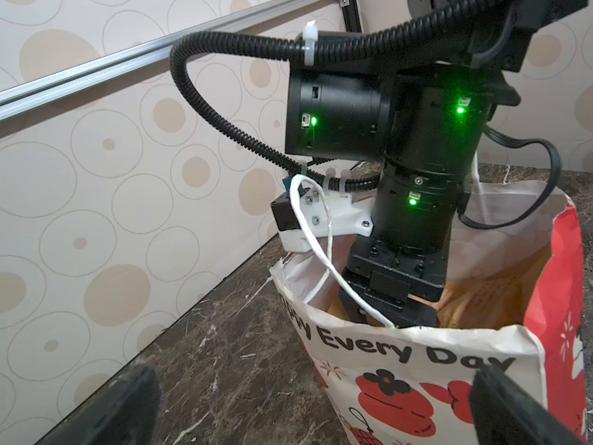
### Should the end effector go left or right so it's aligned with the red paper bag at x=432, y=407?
Right, as far as I can tell.

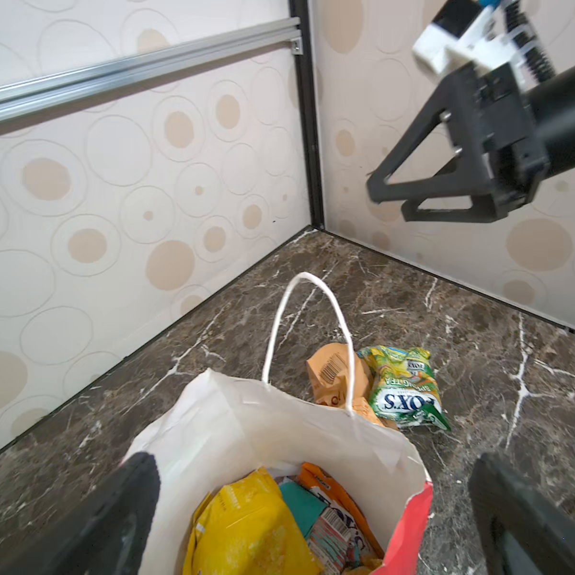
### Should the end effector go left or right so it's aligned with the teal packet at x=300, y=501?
Left, as far as I can tell.

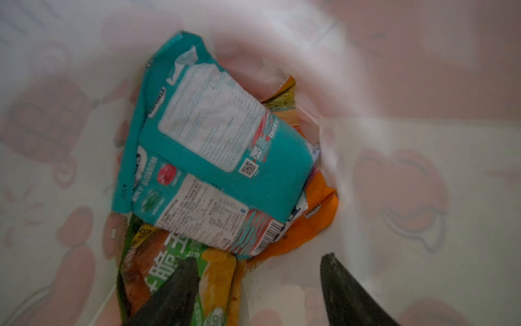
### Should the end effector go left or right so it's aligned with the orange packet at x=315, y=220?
Right, as far as I can tell.

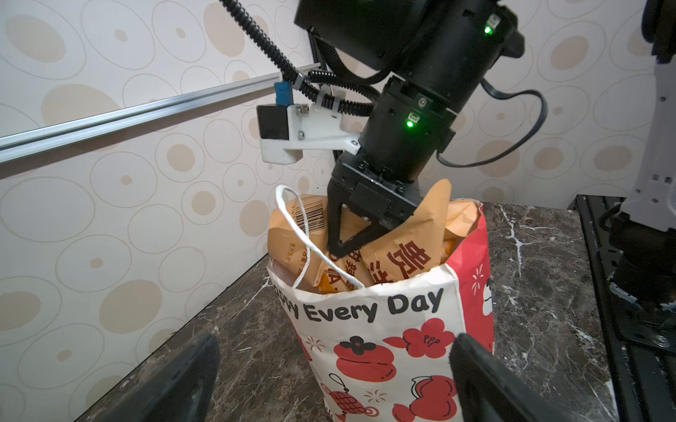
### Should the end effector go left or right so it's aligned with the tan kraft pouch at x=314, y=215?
Left, as far as I can tell.

